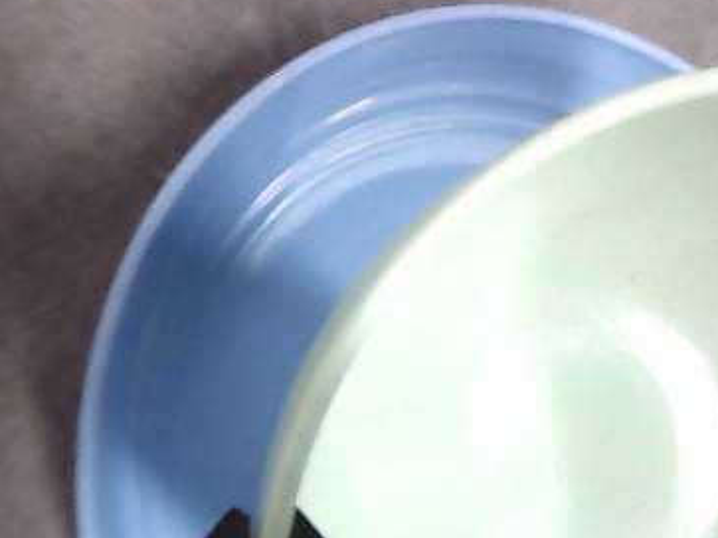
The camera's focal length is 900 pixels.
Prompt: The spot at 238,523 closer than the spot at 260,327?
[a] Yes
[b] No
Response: [a] Yes

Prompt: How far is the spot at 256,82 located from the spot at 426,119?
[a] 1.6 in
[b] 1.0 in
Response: [a] 1.6 in

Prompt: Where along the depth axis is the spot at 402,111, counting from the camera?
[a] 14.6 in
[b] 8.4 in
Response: [b] 8.4 in

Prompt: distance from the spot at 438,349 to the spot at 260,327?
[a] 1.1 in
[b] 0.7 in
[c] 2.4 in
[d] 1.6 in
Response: [c] 2.4 in

